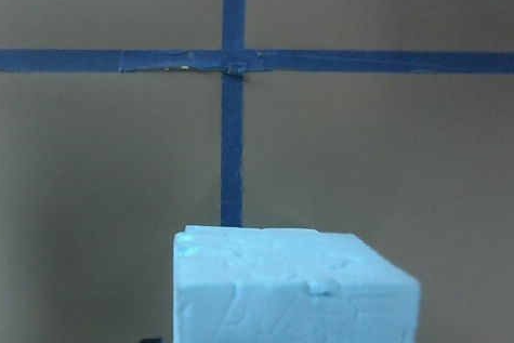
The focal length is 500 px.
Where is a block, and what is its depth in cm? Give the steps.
Position in the image: (295, 319)
Edge pixels: (174, 332), (413, 334)
Apparent span = sqrt((413 - 174)**2 + (334 - 332)**2) = 239 px
Physical span ~ 6.6 cm
Depth = focal length * physical span / apparent span = 500 * 6.6 / 239 = 13.8 cm
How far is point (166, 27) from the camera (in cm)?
22.5
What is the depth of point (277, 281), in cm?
13.5
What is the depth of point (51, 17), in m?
0.221
